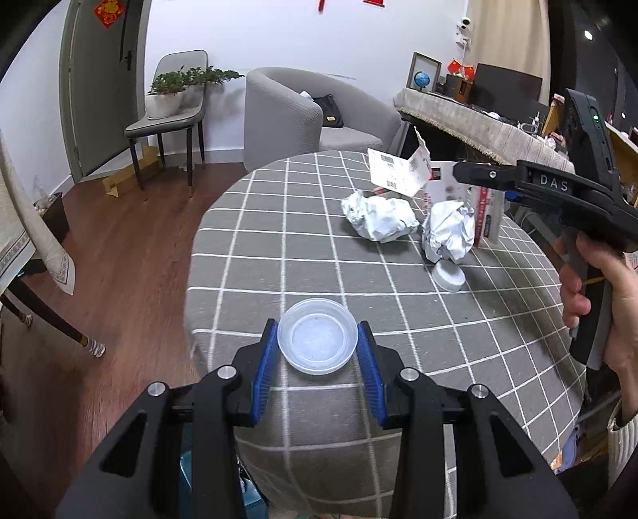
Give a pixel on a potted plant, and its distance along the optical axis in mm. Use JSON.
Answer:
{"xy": [163, 104], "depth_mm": 869}

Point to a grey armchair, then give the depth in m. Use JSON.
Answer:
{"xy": [303, 116], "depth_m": 0.738}

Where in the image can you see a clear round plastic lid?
[318, 336]

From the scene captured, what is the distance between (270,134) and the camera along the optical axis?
905 mm

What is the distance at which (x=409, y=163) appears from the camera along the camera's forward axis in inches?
9.49

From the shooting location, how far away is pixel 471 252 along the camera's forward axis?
0.235m

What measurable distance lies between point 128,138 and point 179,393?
138.0 centimetres

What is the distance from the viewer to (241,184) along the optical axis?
25.8cm

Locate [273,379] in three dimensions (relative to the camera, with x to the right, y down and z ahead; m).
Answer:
(-0.023, 0.061, 0.118)

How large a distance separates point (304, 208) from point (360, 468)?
8.64 inches

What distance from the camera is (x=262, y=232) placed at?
0.203 metres

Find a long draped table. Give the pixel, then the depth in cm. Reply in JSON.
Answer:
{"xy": [479, 124], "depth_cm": 79.7}

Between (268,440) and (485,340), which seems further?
(485,340)

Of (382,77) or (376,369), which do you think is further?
(382,77)

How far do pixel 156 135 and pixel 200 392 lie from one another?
1.826m

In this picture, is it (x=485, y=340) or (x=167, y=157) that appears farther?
(x=167, y=157)

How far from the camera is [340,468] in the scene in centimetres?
8.6

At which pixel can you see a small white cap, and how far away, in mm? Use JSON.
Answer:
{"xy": [449, 276], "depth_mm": 185}

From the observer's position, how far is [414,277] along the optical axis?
0.625 feet

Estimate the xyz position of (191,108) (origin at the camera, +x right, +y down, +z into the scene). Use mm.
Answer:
(-719, -893, 1060)

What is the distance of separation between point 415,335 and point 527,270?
22.8 cm

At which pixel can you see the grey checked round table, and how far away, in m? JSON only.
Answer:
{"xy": [259, 240], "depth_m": 0.195}

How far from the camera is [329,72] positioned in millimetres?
1202
